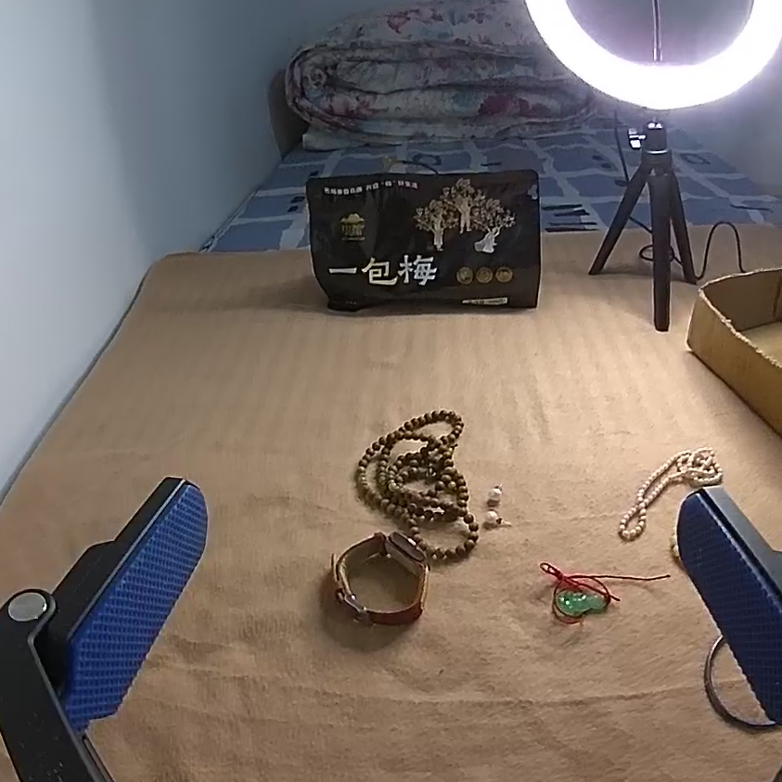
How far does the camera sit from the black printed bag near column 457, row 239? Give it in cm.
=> around 57.1 cm
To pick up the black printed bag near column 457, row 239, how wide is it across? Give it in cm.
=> around 13.1 cm
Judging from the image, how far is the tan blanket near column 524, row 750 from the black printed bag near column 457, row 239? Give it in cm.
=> around 45.7 cm
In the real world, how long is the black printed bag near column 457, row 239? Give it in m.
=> around 0.237 m
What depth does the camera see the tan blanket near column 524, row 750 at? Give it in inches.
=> around 8.9 in
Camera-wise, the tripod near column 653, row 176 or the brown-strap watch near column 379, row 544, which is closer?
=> the brown-strap watch
